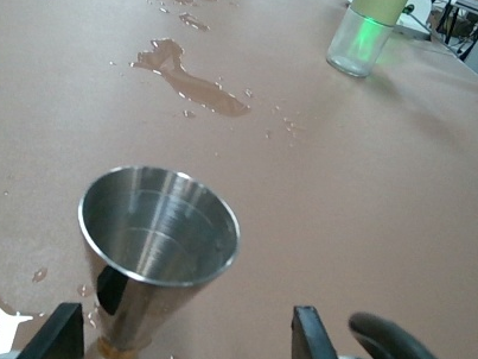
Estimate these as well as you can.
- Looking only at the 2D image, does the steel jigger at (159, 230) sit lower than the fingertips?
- No.
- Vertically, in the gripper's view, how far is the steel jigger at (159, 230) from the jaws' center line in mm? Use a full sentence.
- Relative to where the jaws point in the wrist view, the steel jigger at (159, 230) is 40 mm up.
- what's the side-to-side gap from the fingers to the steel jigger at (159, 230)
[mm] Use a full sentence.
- Taken left-right from the claw, the steel jigger at (159, 230) is located 9 mm left.
